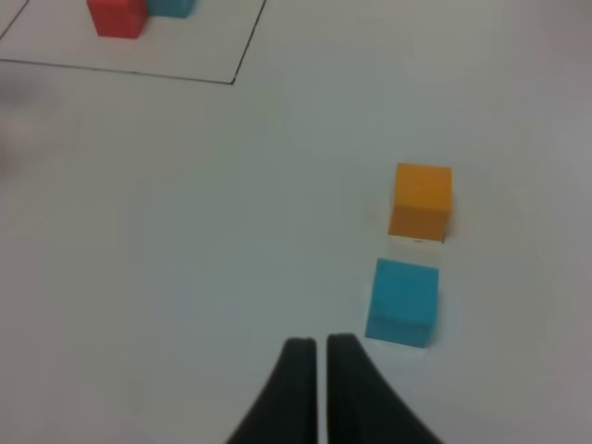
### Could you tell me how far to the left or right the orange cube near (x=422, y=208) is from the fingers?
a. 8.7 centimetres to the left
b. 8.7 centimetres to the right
b

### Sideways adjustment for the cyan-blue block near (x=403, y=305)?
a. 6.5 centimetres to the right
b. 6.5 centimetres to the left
a

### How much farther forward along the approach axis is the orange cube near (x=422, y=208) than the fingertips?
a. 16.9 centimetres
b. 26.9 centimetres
b

